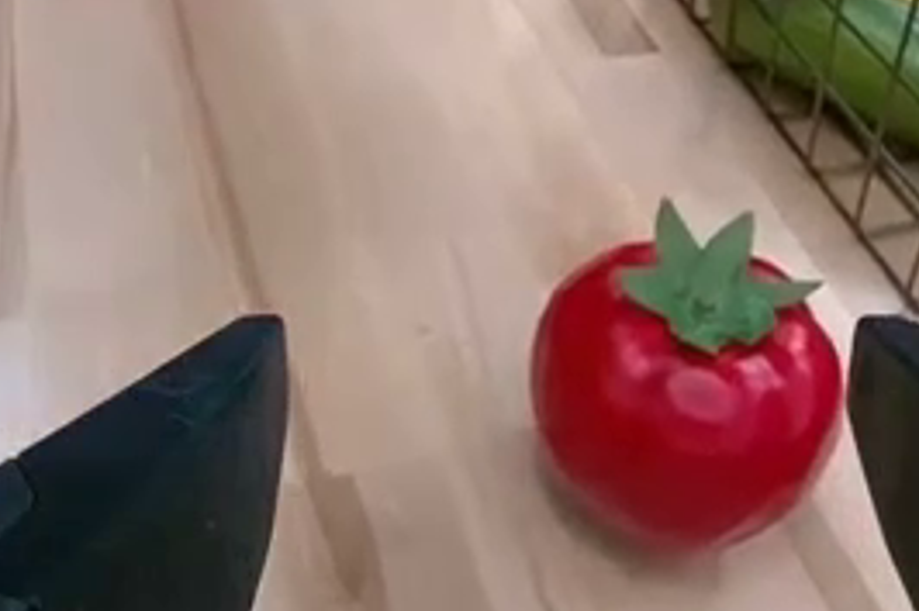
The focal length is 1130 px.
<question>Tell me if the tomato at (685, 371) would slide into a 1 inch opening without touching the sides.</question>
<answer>no</answer>
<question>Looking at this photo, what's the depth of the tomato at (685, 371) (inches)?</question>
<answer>approximately 8.9 inches</answer>
